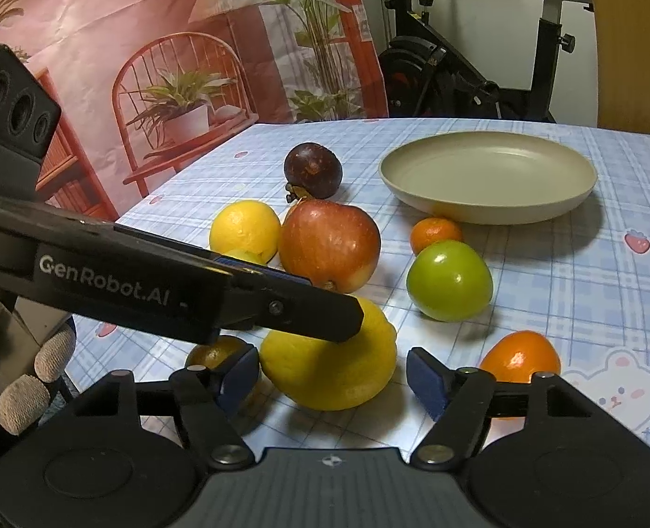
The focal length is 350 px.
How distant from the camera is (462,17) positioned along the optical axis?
1066 mm

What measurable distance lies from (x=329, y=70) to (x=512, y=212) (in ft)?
3.522

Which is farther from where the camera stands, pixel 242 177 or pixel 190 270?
pixel 242 177

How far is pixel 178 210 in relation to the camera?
444 millimetres

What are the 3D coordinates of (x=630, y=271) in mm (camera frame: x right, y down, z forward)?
(208, 4, 171)

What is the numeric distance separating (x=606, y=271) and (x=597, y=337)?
0.059m

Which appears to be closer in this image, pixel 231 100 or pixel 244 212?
pixel 244 212

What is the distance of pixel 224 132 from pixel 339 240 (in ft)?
3.064

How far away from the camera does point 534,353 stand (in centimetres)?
12.7

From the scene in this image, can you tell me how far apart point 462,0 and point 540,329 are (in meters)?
1.434

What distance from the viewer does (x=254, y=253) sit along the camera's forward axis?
254 mm

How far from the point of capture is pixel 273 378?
14.9 centimetres

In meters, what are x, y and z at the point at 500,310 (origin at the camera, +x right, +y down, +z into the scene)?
(0.104, 0.028, 0.188)

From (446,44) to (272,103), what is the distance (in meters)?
0.628

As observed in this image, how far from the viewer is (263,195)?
40.2cm

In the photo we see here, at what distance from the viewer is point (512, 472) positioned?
45mm

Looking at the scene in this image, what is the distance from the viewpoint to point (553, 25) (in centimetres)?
60.0

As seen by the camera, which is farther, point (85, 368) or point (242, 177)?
point (242, 177)

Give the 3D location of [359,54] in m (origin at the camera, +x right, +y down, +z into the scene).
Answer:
(0.119, -0.747, 1.081)

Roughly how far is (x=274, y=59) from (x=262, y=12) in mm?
165

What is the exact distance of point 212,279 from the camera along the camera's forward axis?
82 mm

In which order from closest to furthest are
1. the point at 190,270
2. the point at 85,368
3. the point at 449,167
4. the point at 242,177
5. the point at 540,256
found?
the point at 190,270, the point at 540,256, the point at 85,368, the point at 449,167, the point at 242,177

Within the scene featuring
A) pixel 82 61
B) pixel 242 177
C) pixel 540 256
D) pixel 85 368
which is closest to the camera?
pixel 540 256
